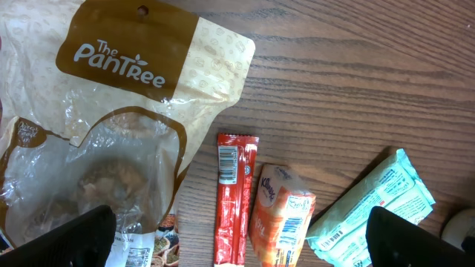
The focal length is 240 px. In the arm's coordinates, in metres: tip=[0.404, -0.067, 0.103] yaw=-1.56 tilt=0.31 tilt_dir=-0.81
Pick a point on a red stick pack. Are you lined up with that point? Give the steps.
Red stick pack: pixel (237, 193)
Where the gripper would land: (206, 143)
Gap right in the image: about 0.024 m
Gap up in the image: about -0.043 m
Image right, in the arm's axes = (cos(yaw), sin(yaw)) = (cos(-1.56), sin(-1.56)) = (0.011, -1.000)
Image up, in the arm's axes = (-sin(yaw), cos(yaw)) = (1.000, 0.011)
Move = gap right * image right + gap up * image up = 0.024 * (0.011, -1.000) + (-0.043) * (1.000, 0.011) = (-0.043, -0.024) m
Goal = tip + move = (0.404, -0.067) + (-0.043, -0.024) = (0.361, -0.091) m
Length of the move = sqrt((-0.043)^2 + (-0.024)^2) = 0.049 m
Lined up (within 0.02 m)? 0.049 >= 0.02, so no
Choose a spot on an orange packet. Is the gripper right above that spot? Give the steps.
Orange packet: pixel (282, 215)
Where the gripper would land: (206, 143)
Gap right in the image: about 0.048 m
Gap up in the image: about -0.043 m
Image right, in the arm's axes = (cos(yaw), sin(yaw)) = (cos(-1.56), sin(-1.56)) = (0.011, -1.000)
Image up, in the arm's axes = (-sin(yaw), cos(yaw)) = (1.000, 0.011)
Move = gap right * image right + gap up * image up = 0.048 * (0.011, -1.000) + (-0.043) * (1.000, 0.011) = (-0.042, -0.048) m
Goal = tip + move = (0.404, -0.067) + (-0.042, -0.048) = (0.362, -0.115) m
Length of the move = sqrt((-0.042)^2 + (-0.048)^2) = 0.064 m
Lined up (within 0.02 m)? 0.064 >= 0.02, so no
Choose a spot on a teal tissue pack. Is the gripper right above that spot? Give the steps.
Teal tissue pack: pixel (375, 200)
Where the gripper would land: (206, 143)
Gap right in the image: about 0.154 m
Gap up in the image: about -0.059 m
Image right, in the arm's axes = (cos(yaw), sin(yaw)) = (cos(-1.56), sin(-1.56)) = (0.011, -1.000)
Image up, in the arm's axes = (-sin(yaw), cos(yaw)) = (1.000, 0.011)
Move = gap right * image right + gap up * image up = 0.154 * (0.011, -1.000) + (-0.059) * (1.000, 0.011) = (-0.057, -0.155) m
Goal = tip + move = (0.404, -0.067) + (-0.057, -0.155) = (0.347, -0.222) m
Length of the move = sqrt((-0.057)^2 + (-0.155)^2) = 0.165 m
Lined up (within 0.02 m)? 0.165 >= 0.02, so no
